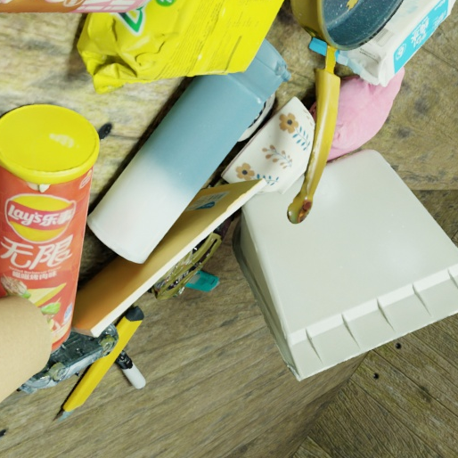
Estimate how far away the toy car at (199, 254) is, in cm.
88.8
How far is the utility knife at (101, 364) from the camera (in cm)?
92.6
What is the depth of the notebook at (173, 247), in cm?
75.2
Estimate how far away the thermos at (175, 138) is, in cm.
70.4
